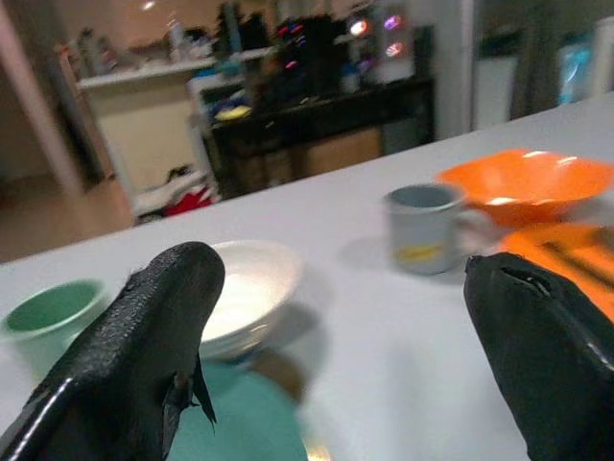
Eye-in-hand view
farther item, the surface at (586, 240) vs the surface at (466, 176): the surface at (466, 176)
the surface at (466, 176) ↔ the surface at (529, 427) distance: 511 mm
larger camera distance the surface at (284, 444) or the surface at (317, 277): the surface at (317, 277)
the surface at (529, 427) camera range: 73 mm
the surface at (40, 315) camera range: 336 mm
